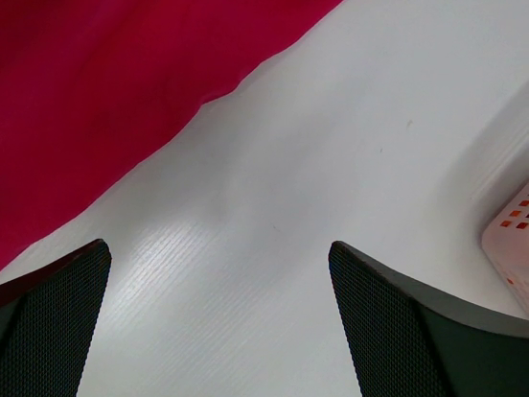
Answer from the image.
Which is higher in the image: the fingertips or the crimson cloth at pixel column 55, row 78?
the crimson cloth at pixel column 55, row 78
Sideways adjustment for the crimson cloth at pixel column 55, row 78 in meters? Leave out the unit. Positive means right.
-0.084
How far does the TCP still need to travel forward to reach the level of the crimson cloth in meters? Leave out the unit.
0.090
